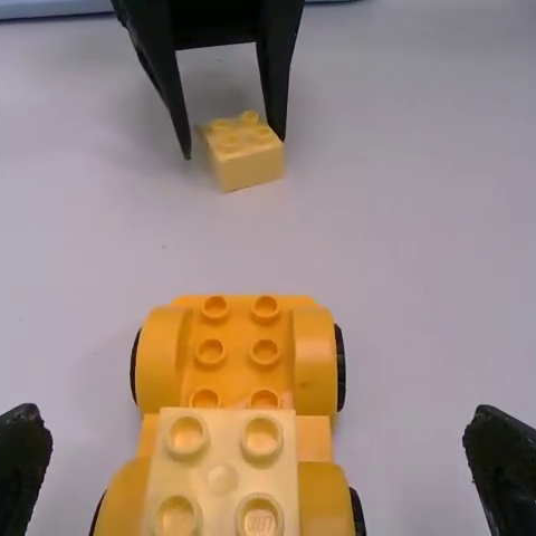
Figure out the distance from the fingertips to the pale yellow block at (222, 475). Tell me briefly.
The distance from the fingertips to the pale yellow block at (222, 475) is 1.1 cm.

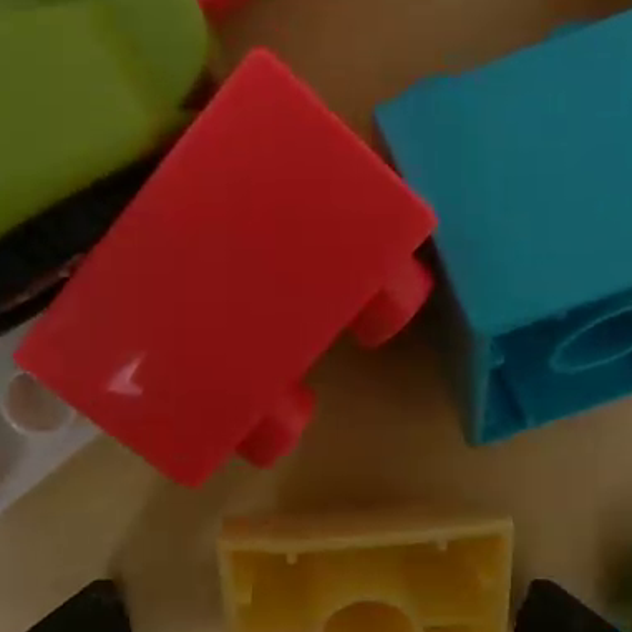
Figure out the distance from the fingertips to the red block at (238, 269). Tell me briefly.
The distance from the fingertips to the red block at (238, 269) is 6.2 cm.

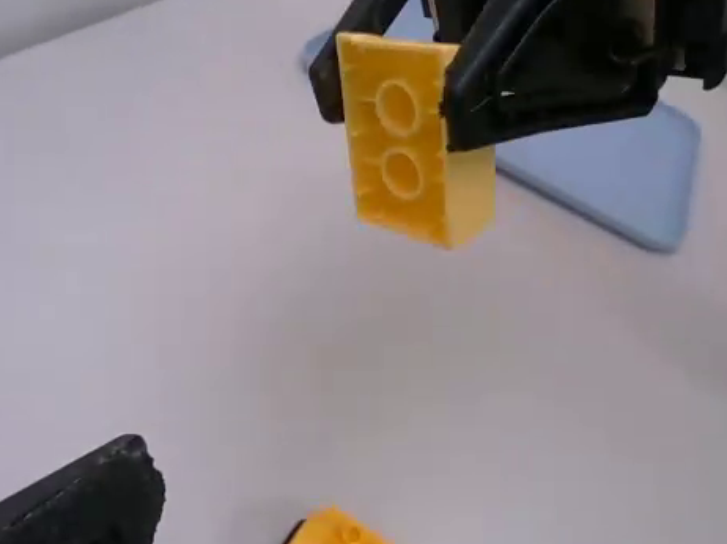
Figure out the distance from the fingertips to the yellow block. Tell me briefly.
The distance from the fingertips to the yellow block is 6.7 cm.

